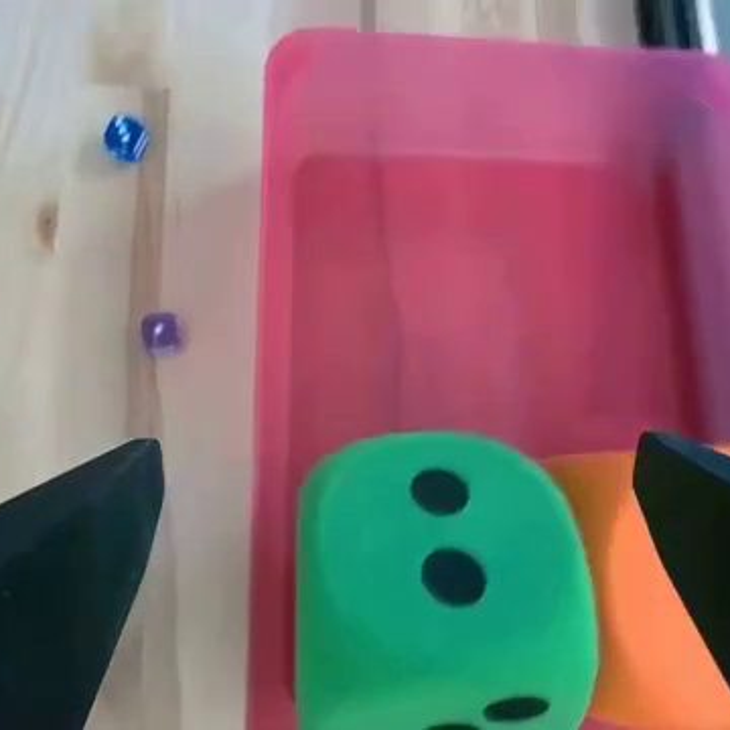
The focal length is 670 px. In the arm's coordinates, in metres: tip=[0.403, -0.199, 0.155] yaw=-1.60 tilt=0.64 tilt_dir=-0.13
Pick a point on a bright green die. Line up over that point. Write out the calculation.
Bright green die: at (445, 574)
Spot straight below the gripper: (370, 508)
Error right in the picture ≈ 0.019 m
Error up in the picture ≈ -0.018 m
Picture right, in the arm's axes = (cos(yaw), sin(yaw)) = (cos(-1.60), sin(-1.60)) = (-0.029, -1.000)
Picture up, in the arm's axes = (-sin(yaw), cos(yaw)) = (1.000, -0.029)
Move = error right × picture right + error up × picture up = 0.019 × (-0.029, -1.000) + (-0.018) × (1.000, -0.029) = (-0.019, -0.018) m
Target = tip + move = (0.403, -0.199) + (-0.019, -0.018) = (0.384, -0.217) m
Length of the move = √((-0.019)² + (-0.018)²) = 0.026 m
Lined up before the move (within 0.02 m)? 0.026 ≥ 0.02, so no
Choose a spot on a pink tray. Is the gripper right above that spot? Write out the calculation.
Pink tray: at (526, 284)
Spot straight below the gripper: (370, 508)
Error right in the picture ≈ 0.076 m
Error up in the picture ≈ 0.101 m
Picture right, in the arm's axes = (cos(yaw), sin(yaw)) = (cos(-1.60), sin(-1.60)) = (-0.029, -1.000)
Picture up, in the arm's axes = (-sin(yaw), cos(yaw)) = (1.000, -0.029)
Move = error right × picture right + error up × picture up = 0.076 × (-0.029, -1.000) + 0.101 × (1.000, -0.029) = (0.099, -0.079) m
Target = tip + move = (0.403, -0.199) + (0.099, -0.079) = (0.502, -0.278) m
Length of the move = √(0.099² + (-0.079)²) = 0.127 m
Lined up (within 0.02 m)? 0.127 ≥ 0.02, so no
